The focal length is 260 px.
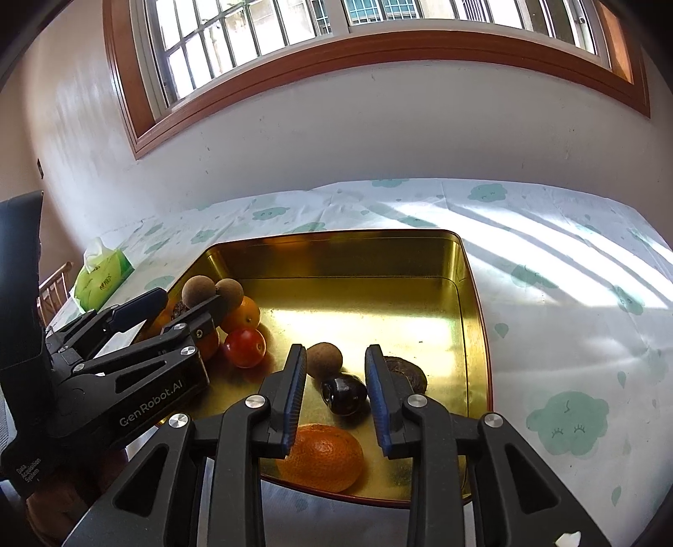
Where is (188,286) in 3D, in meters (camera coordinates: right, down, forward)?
(-0.108, 0.000, 0.169)

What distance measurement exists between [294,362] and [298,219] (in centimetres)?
28.2

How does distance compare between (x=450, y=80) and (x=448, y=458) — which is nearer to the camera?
(x=448, y=458)

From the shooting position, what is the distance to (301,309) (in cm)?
21.9

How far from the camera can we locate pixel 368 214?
32.8 cm

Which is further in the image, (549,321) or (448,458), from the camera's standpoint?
(549,321)

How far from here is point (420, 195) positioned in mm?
334

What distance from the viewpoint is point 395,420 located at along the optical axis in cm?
7.2

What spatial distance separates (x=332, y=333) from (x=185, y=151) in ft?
2.41

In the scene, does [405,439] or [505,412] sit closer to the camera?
[405,439]

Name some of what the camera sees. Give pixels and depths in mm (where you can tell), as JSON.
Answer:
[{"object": "gold metal tray", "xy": [463, 274]}, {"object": "shiny dark fruit", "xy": [345, 394], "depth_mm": 126}, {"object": "tan fruit", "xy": [324, 360], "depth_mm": 155}, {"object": "green tissue pack", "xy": [103, 278]}, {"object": "wooden chair", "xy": [55, 286]}, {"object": "orange", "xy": [326, 457], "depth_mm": 92}]

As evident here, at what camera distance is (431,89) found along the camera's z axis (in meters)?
0.36

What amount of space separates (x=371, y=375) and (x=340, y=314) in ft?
0.36

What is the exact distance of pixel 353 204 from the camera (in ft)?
1.17

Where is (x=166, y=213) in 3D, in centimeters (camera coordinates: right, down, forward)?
(-62.8, -27.5, 79.0)

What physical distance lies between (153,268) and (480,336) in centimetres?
46.1

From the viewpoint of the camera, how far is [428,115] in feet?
1.30

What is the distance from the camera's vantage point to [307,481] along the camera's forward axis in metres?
0.09
